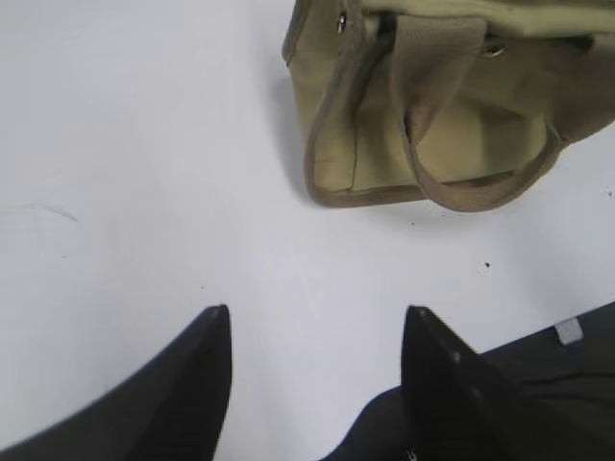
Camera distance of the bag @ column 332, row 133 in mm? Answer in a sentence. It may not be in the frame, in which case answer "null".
The picture puts the bag @ column 332, row 133 at a depth of 337 millimeters.
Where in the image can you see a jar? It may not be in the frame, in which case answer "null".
null
